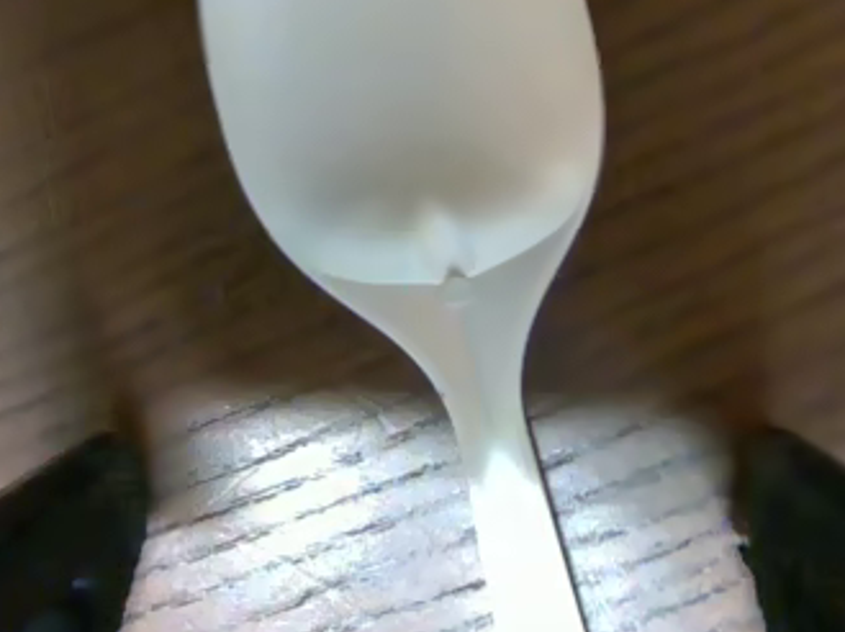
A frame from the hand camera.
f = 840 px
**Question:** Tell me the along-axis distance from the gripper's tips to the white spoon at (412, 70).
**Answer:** 0.011 meters

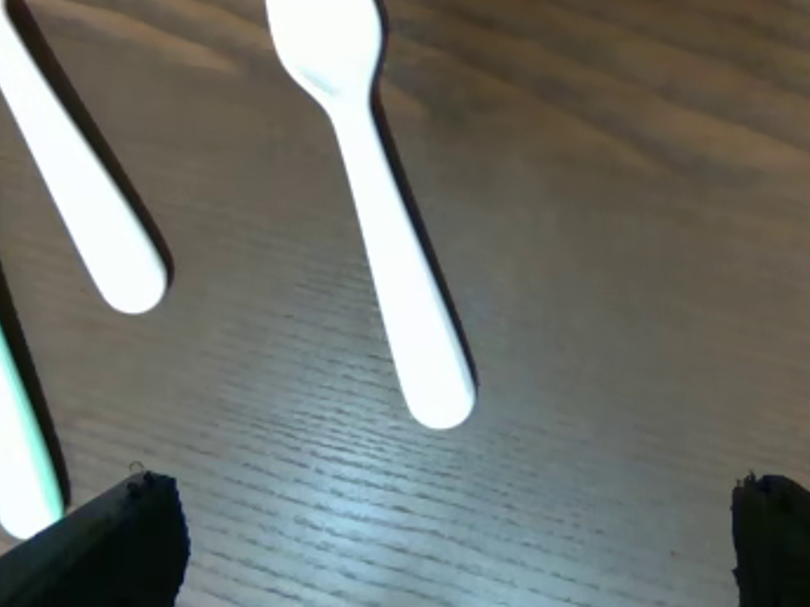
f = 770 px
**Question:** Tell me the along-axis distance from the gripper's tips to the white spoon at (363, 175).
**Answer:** 0.154 meters

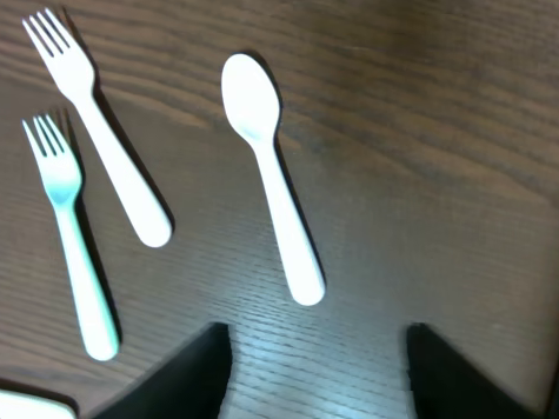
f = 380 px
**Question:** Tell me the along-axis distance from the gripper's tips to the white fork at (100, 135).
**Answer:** 0.166 meters

